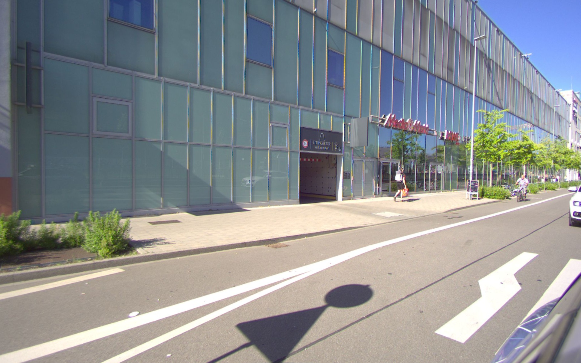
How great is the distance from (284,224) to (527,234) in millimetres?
6746

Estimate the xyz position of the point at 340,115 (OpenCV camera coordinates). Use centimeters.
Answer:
(298, -329, 1647)

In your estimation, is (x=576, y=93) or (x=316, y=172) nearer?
(x=316, y=172)

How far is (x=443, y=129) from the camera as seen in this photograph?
2462cm

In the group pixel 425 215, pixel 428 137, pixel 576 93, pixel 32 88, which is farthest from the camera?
pixel 576 93

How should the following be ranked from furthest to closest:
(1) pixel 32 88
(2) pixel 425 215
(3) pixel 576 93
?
1. (3) pixel 576 93
2. (2) pixel 425 215
3. (1) pixel 32 88

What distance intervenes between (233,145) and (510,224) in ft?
33.6

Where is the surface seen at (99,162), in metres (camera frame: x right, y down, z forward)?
(-5.76, -0.46, 9.24)

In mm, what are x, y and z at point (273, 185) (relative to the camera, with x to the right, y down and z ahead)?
(-583, 322, 13651)

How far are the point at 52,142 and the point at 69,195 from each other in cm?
152

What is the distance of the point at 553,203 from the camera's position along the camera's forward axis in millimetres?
17394

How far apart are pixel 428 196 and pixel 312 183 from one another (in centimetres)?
779

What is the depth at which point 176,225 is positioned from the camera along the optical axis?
853 cm

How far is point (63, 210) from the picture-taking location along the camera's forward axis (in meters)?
8.71

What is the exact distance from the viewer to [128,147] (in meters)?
9.75

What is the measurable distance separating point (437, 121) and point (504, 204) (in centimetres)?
899

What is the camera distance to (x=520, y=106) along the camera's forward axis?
39947 mm

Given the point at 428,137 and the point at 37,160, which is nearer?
the point at 37,160

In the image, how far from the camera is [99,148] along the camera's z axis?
364 inches

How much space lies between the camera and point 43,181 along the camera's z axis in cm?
836

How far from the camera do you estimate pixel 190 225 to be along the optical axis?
8.61m

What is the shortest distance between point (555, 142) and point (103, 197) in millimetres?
45237

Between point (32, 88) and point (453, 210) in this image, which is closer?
point (32, 88)
